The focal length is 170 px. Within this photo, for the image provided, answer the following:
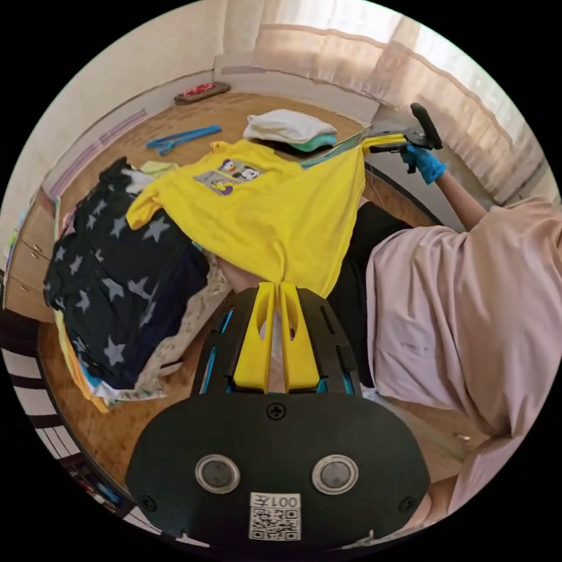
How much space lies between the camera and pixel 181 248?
1.173 feet

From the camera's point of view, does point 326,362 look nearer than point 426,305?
Yes

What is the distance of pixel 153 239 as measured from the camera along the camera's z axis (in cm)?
35.5

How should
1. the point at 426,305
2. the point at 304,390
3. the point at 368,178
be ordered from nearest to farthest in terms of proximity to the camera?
the point at 304,390 → the point at 426,305 → the point at 368,178

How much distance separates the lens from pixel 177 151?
57.9cm

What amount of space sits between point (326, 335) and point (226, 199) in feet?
1.504

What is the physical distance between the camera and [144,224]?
14.19 inches

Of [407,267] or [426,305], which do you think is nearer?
[426,305]

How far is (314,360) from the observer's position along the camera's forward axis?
70mm

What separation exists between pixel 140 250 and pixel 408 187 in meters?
2.369

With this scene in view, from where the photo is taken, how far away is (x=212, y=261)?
0.490m

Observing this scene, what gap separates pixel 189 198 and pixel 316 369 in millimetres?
530

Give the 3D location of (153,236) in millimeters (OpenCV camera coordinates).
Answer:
(-356, -132, 357)

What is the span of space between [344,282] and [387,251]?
0.113m

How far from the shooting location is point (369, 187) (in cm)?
145.6

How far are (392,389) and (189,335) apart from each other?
741mm

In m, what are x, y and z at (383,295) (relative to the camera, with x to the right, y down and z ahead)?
(0.176, 0.020, 0.260)

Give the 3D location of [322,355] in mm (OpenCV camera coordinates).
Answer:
(18, 33, 72)

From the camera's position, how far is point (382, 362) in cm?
24.9

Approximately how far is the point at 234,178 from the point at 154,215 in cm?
28.0

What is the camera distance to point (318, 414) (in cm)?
4.5

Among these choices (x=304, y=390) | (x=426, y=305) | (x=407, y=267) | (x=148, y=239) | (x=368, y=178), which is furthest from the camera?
(x=368, y=178)

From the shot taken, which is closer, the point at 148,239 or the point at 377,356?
the point at 377,356
